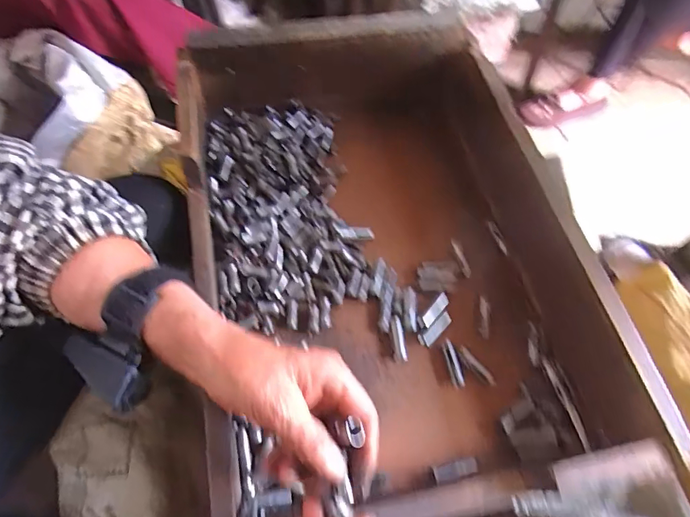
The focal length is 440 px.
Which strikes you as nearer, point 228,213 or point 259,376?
point 259,376

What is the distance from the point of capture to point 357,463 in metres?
0.282

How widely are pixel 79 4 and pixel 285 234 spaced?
592mm

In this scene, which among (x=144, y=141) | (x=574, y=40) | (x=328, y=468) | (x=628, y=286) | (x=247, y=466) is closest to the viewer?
(x=328, y=468)

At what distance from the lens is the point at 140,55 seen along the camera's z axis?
75.4cm

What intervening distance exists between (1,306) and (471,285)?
40.1 centimetres

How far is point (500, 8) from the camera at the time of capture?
878mm

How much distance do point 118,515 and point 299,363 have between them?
0.623 ft

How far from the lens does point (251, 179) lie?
45.1 cm

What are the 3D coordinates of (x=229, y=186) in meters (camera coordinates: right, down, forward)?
(-0.118, -0.073, 0.439)

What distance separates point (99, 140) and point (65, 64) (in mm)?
157

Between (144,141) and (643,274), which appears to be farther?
(144,141)

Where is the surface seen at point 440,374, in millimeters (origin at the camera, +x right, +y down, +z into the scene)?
(87, 105, 415)

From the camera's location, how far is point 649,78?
1.351 m

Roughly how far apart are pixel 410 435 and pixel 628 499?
0.177m

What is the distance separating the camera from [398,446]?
0.382m

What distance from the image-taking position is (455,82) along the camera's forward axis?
510 millimetres

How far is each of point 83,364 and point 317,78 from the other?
0.362 m

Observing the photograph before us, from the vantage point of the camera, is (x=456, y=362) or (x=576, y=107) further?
(x=576, y=107)

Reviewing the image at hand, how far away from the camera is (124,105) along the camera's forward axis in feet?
2.310

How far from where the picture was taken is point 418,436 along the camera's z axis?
38.7 centimetres

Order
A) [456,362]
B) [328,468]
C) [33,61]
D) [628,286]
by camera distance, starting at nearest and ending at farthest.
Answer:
[328,468] → [456,362] → [628,286] → [33,61]

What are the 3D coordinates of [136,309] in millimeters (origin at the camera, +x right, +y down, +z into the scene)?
(-145, 35, 303)
